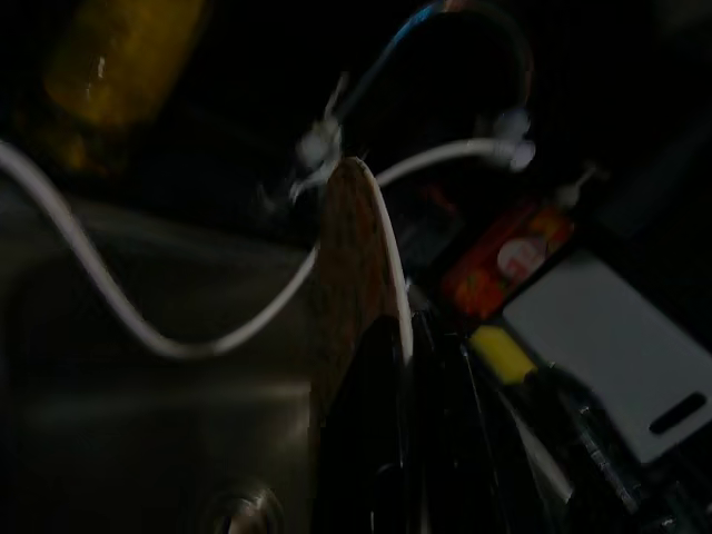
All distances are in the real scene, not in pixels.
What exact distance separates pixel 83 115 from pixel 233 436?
37.4 cm

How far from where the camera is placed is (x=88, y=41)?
1.020 feet

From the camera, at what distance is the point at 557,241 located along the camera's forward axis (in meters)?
0.667

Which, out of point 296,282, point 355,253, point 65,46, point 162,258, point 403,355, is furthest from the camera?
point 296,282

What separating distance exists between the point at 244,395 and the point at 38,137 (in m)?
0.365

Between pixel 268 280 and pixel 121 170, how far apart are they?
178 mm

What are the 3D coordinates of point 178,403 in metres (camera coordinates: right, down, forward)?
(-0.199, 0.152, 0.499)

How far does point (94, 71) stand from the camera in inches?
12.70

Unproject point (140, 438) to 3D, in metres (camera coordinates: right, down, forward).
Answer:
(-0.220, 0.175, 0.454)

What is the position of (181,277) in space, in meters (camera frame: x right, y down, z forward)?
(-0.162, 0.011, 0.414)

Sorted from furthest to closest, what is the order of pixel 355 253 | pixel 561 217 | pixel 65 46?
pixel 561 217, pixel 65 46, pixel 355 253

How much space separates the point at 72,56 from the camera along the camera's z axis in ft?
1.025

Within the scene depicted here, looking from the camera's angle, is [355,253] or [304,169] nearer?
[355,253]

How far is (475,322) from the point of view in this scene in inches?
27.80

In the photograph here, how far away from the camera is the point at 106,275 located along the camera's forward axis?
338 mm

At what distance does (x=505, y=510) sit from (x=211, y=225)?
15.84 inches

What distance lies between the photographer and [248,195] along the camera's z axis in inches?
19.14

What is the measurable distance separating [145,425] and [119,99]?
1.039 feet

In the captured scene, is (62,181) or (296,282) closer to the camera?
(62,181)

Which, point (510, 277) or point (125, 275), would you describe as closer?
point (125, 275)

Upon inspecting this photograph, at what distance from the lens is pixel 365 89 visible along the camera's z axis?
0.444m

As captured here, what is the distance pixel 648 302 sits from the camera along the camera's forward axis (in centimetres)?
71.2

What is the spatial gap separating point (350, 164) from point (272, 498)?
0.469 m
